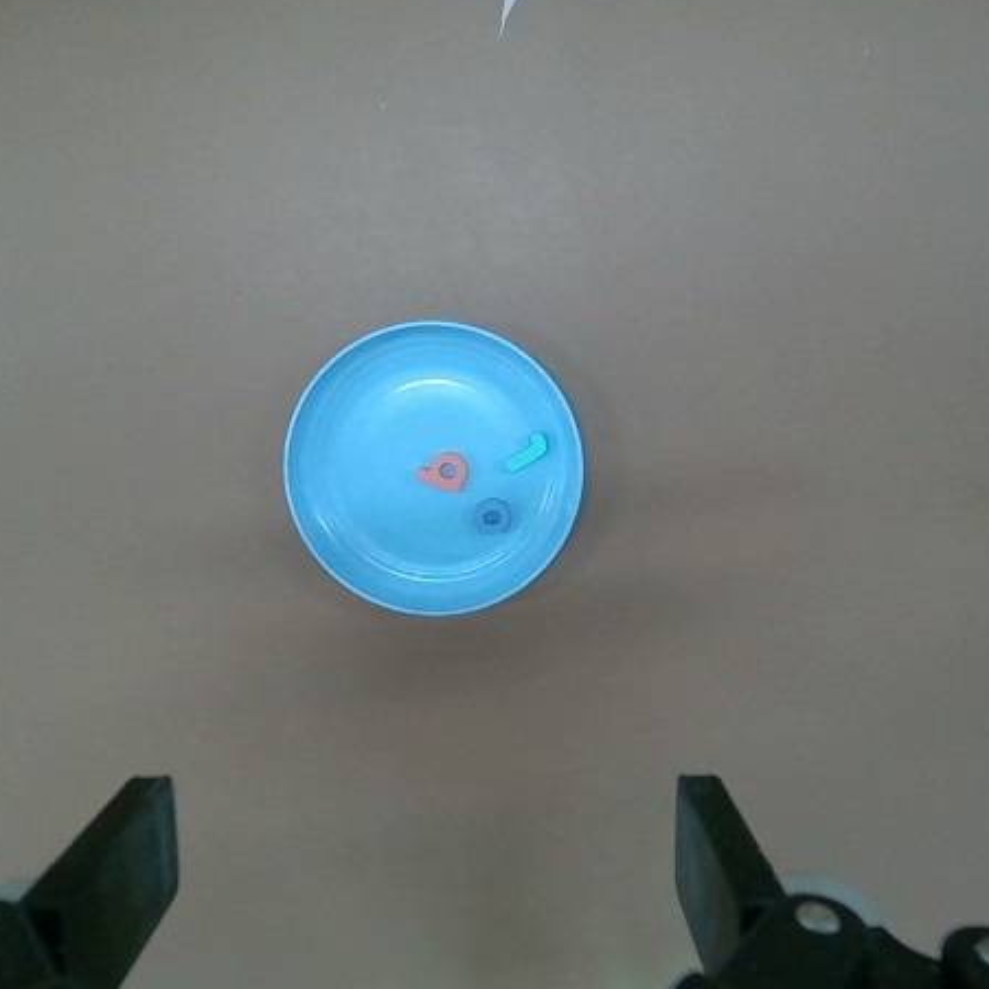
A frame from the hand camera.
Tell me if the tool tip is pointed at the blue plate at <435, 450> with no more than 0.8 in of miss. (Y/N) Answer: N
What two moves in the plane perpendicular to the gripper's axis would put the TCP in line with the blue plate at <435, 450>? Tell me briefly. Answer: Shift 23 mm left and 40 mm up.
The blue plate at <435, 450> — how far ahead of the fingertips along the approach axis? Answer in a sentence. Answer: The fingertips would draw level with the blue plate at <435, 450> after a forward move of 418 mm.
